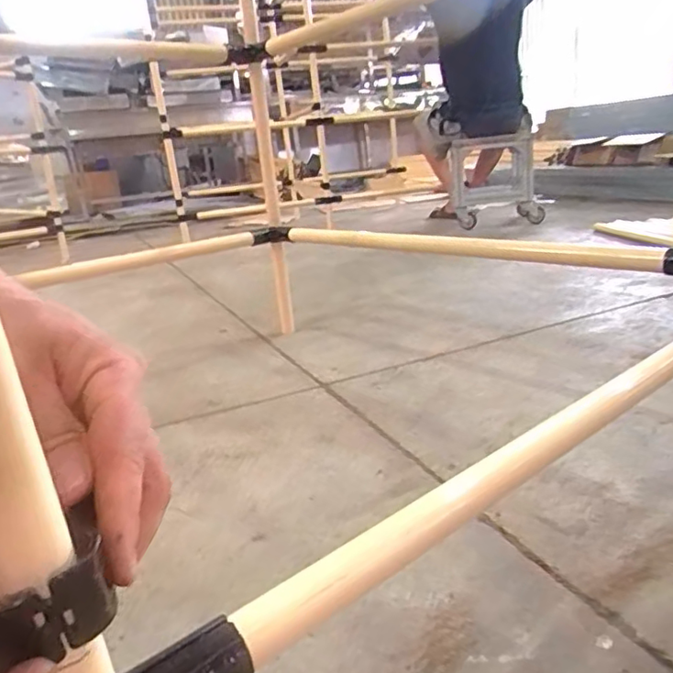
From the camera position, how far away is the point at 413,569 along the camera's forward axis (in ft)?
1.778

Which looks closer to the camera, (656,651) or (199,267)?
(656,651)

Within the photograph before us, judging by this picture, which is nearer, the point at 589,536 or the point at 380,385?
the point at 589,536

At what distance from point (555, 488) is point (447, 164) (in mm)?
2133

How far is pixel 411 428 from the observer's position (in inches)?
31.09

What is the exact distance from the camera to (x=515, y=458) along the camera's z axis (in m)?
0.396

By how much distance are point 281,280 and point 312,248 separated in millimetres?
1035

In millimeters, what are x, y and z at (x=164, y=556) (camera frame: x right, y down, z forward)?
(-174, 223, 595)

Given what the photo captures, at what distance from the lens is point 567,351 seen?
3.391 feet

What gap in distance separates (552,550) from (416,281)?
1151 mm

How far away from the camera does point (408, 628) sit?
18.72 inches

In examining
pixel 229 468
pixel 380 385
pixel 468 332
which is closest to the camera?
pixel 229 468

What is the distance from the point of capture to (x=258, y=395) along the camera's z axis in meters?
0.964

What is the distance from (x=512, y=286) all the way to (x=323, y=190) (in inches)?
59.29

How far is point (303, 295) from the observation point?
1639 millimetres

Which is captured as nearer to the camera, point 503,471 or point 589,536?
point 503,471

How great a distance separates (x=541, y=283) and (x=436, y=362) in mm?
604

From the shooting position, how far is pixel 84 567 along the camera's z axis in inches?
8.31

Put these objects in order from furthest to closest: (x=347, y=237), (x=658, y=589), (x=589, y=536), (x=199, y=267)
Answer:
1. (x=199, y=267)
2. (x=347, y=237)
3. (x=589, y=536)
4. (x=658, y=589)

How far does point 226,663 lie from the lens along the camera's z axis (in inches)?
10.35

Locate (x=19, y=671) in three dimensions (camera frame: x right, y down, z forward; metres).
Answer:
(-0.102, 0.108, 0.191)

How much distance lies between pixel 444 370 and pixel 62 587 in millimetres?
836

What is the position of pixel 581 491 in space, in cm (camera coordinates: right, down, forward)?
(27.1, 17.1, 63.0)
